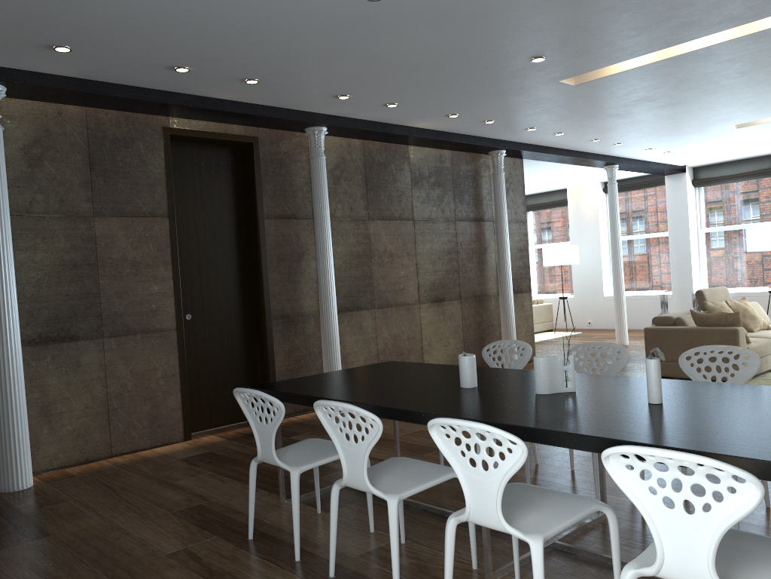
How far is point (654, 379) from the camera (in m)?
2.796
